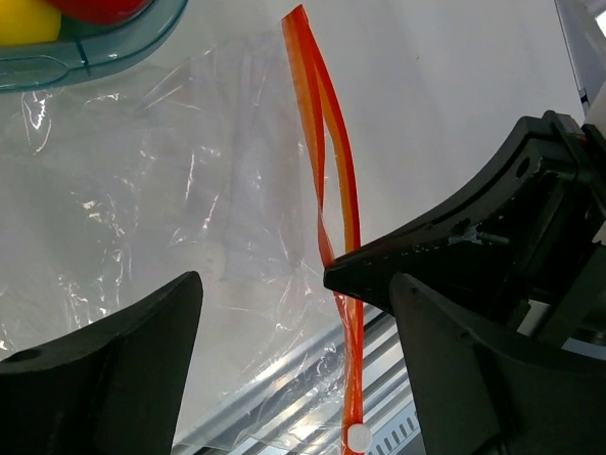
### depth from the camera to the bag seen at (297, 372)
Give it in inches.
The camera is 14.5 inches from the bag seen at (297, 372).

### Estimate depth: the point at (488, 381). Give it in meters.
Maybe 0.075 meters.

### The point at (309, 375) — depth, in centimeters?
37.3 centimeters from the camera.

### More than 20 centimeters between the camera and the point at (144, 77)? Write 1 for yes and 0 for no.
1

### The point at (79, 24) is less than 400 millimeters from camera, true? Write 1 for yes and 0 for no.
1

